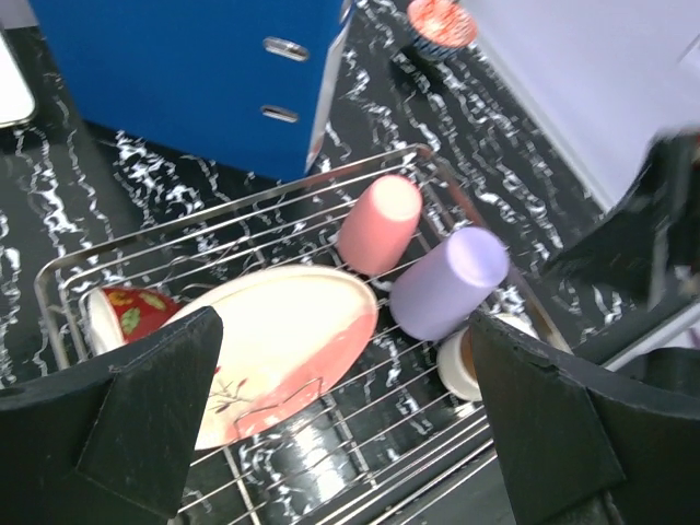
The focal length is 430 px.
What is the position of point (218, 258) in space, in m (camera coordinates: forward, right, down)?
(0.490, -0.154, -0.009)

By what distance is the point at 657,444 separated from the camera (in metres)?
0.06

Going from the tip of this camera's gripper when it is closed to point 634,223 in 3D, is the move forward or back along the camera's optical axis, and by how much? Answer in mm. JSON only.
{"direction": "forward", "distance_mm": 105}

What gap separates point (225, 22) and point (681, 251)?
1.262ft

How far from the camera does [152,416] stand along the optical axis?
0.317 feet

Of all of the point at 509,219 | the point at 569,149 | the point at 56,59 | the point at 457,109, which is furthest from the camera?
the point at 569,149

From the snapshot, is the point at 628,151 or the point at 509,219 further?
the point at 628,151

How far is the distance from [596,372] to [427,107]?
64.2cm

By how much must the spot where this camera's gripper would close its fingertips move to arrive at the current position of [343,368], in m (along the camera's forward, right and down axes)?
(0.263, -0.005, 0.079)

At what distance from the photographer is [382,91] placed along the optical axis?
66.3 centimetres

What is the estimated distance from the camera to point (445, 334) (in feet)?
1.53

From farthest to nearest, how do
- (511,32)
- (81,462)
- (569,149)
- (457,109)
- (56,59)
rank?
(511,32)
(569,149)
(457,109)
(56,59)
(81,462)

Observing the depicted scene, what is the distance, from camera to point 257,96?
1.423 feet

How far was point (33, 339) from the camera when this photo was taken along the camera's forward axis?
1.358 ft

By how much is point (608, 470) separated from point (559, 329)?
0.53m

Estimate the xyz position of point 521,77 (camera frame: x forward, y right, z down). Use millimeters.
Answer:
(801, 321, -359)

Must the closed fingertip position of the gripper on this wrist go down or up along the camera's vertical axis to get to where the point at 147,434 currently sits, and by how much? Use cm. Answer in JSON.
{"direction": "down", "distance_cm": 1.8}

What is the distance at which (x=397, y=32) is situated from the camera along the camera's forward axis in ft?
2.41

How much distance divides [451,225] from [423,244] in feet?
0.18

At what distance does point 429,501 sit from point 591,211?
0.49 metres

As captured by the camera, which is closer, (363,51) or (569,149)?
(363,51)

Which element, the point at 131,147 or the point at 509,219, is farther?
the point at 509,219

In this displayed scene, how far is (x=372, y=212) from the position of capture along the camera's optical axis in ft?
1.35

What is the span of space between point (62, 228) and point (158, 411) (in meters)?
0.46

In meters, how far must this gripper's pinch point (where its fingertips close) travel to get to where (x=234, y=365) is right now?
0.21

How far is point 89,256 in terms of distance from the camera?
1.499ft

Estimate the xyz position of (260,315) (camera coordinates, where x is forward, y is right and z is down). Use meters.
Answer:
(0.304, -0.065, 0.035)
